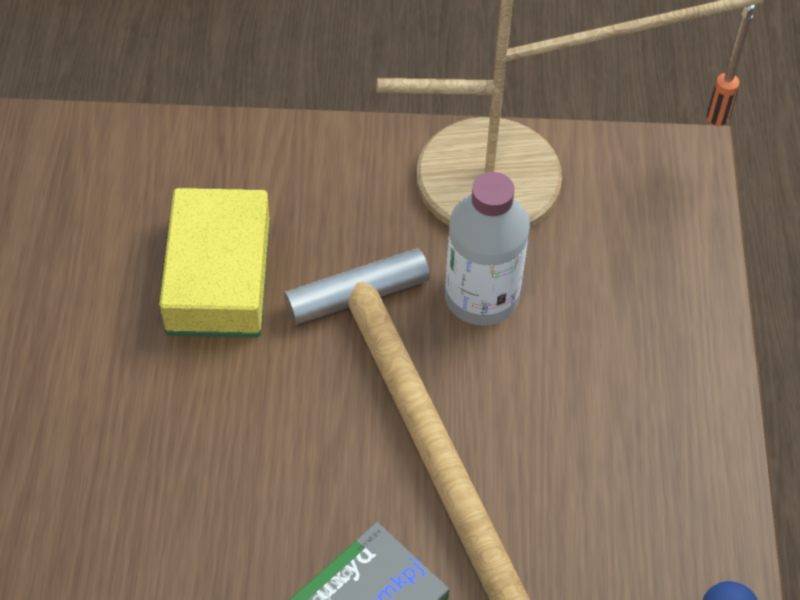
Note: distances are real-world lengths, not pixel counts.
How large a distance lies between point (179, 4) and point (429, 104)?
478 millimetres

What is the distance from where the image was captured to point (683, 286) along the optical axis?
1.197 metres

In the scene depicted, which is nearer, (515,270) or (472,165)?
(515,270)

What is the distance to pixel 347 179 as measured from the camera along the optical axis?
1252 mm

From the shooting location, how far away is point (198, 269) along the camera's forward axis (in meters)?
1.149

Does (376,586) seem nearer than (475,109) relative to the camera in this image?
Yes

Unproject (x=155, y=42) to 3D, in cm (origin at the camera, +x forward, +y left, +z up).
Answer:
(256.1, 40.9, 43.1)

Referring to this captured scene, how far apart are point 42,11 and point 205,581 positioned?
1754 mm

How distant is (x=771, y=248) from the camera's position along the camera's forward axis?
92.21 inches

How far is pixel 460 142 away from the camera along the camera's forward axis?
1257 millimetres

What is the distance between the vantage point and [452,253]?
112.5cm

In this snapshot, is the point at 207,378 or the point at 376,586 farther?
the point at 207,378

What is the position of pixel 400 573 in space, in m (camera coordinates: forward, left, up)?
(1.026, 0.000, -0.184)

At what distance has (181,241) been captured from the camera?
116.3 cm

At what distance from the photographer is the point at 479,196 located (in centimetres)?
107.6

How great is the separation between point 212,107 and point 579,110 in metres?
1.290

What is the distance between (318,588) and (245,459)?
0.129 metres
